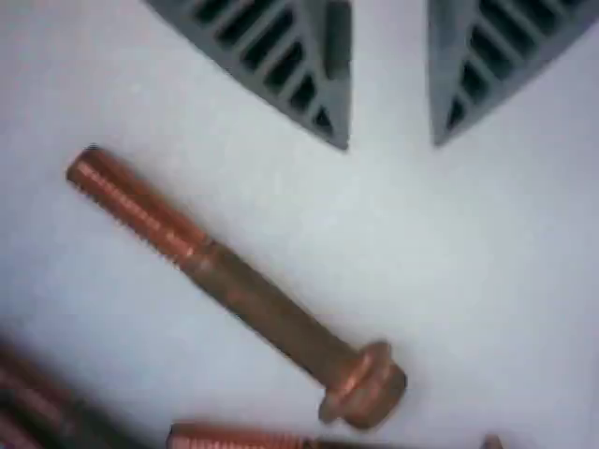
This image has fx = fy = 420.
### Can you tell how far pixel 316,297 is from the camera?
It's about 6.9 in away.

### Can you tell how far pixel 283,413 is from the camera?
It's about 6.4 in away.

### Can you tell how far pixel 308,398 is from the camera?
It's about 6.4 in away.

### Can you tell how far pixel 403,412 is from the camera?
It's about 6.3 in away.

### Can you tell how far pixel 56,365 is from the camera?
It's about 6.9 in away.

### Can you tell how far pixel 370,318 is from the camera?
It's about 6.7 in away.

